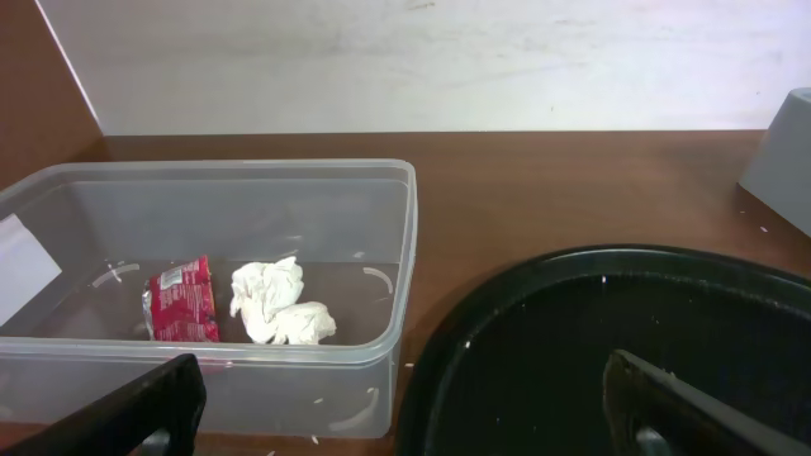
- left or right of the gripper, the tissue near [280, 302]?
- Left.
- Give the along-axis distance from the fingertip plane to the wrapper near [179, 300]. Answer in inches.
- 7 inches.
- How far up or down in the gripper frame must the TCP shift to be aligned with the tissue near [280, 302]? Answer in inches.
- 5 inches down.
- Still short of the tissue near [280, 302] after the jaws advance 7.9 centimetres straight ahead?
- Yes.
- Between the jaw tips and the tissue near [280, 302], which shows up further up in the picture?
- The tissue near [280, 302].
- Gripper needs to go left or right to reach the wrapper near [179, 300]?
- Left.
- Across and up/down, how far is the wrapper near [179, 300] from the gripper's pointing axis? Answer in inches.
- 7 inches to the left; 5 inches down.
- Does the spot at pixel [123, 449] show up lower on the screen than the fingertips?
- Yes.
